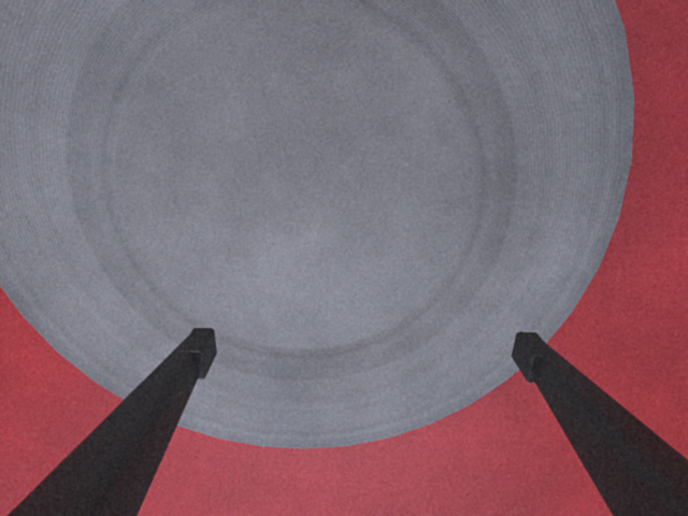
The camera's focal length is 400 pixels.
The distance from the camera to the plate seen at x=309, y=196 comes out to 16.6 cm.
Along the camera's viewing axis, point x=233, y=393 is 20.1 cm out.
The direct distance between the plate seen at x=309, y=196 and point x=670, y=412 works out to 23.8 cm.
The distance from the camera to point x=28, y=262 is 16.6 cm.
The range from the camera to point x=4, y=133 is 14.5 cm.
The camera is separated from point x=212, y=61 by 14.5 cm.
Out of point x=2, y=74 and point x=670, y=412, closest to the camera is point x=2, y=74.
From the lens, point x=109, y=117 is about 15.1 cm away.
